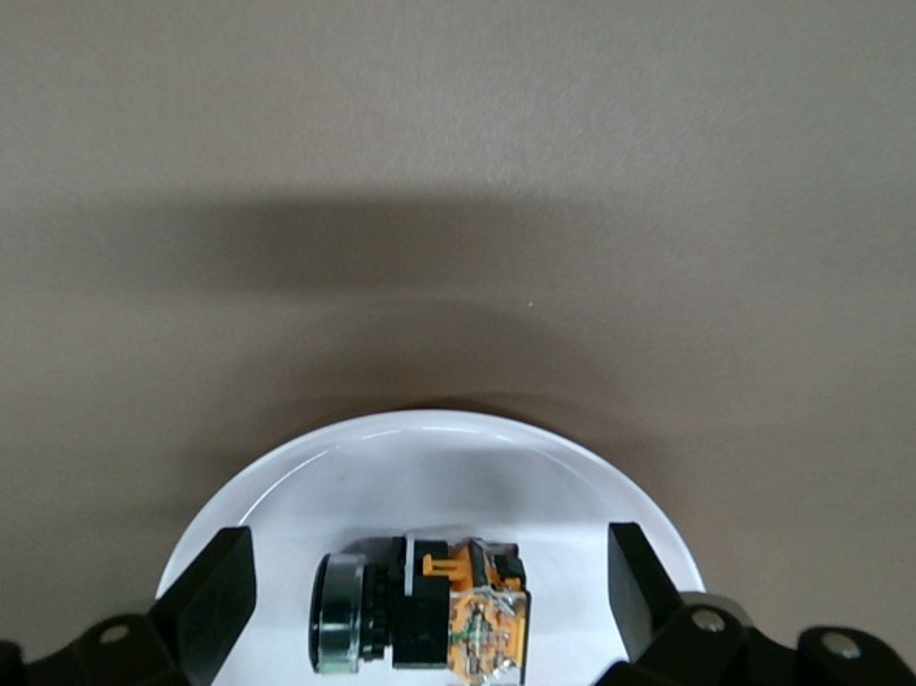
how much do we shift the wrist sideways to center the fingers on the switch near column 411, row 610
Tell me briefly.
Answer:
Maybe 0.007 meters left.
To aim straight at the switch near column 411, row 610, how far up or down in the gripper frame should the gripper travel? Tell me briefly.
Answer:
Approximately 0.033 meters down.
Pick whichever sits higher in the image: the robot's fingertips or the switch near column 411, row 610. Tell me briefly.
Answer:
The robot's fingertips are higher in the image.
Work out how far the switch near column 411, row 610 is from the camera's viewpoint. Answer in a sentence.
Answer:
The camera is 0.183 meters from the switch near column 411, row 610.
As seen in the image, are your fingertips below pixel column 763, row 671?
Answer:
No.
